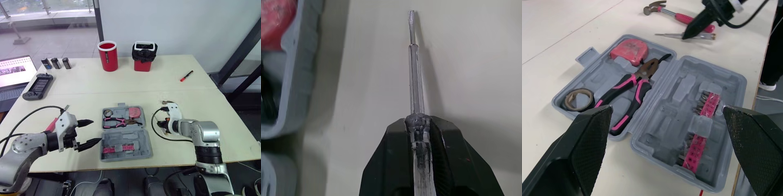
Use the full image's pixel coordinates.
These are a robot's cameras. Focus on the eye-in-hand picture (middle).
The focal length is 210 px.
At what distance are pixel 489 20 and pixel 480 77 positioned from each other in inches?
1.08

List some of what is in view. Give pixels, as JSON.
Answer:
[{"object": "clear-handled screwdriver", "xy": [414, 75]}]

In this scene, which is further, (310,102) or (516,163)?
(310,102)

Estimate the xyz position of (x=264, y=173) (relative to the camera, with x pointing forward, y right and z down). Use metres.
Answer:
(0.107, -0.066, 0.039)

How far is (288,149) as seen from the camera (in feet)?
0.411

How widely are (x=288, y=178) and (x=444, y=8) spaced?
122 mm

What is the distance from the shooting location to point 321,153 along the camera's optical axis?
0.118 m

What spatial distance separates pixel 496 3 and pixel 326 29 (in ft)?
0.305

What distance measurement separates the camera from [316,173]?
117 mm

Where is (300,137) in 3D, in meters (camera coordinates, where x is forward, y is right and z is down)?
(0.122, -0.053, 0.023)

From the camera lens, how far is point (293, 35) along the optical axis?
0.112 meters

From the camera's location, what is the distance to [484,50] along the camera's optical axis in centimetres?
9.8

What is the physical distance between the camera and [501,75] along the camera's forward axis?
3.70 inches

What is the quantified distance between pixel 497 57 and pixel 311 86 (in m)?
0.100

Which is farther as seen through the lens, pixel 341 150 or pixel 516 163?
pixel 341 150

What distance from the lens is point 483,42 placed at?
9.8 centimetres

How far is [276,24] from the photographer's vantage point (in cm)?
11.4
